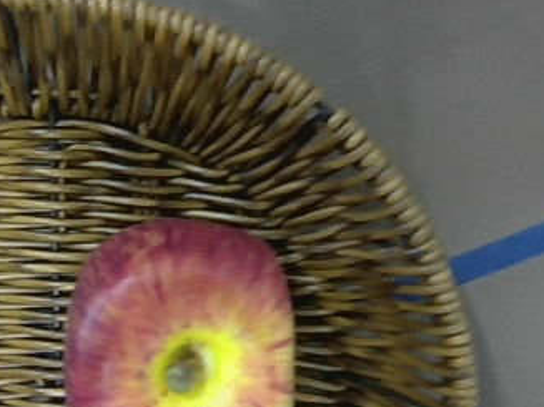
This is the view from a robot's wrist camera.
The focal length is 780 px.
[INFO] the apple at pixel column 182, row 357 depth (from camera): 0.202 metres
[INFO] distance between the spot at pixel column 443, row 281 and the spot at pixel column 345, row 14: 0.090 metres
